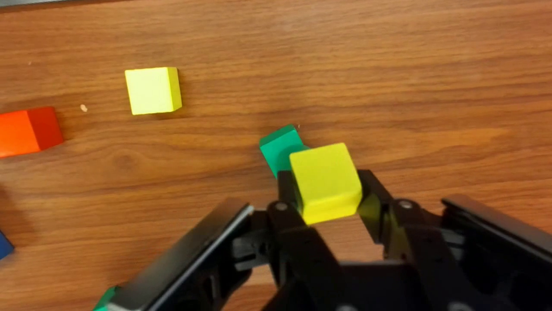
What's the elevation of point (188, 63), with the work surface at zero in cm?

0.0 cm

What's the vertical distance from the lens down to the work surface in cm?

25.3 cm

